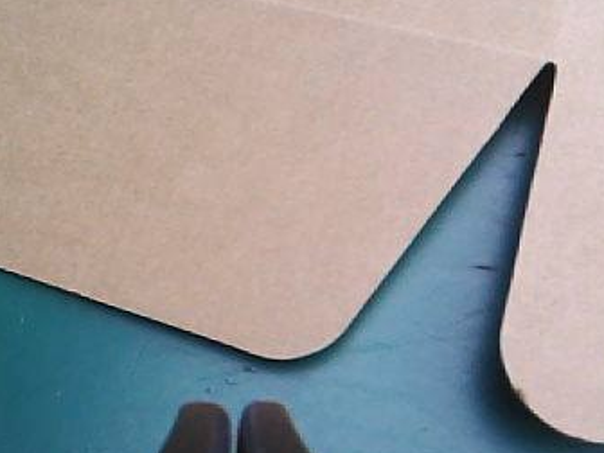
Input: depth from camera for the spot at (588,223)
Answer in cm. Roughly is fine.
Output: 23
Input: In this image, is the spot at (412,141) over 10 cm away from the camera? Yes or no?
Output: yes
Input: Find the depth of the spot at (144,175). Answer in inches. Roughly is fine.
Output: 9
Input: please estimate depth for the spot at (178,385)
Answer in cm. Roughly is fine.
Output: 22
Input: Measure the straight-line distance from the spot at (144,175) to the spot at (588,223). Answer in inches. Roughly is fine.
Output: 5
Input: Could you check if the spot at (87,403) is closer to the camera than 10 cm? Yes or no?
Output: no
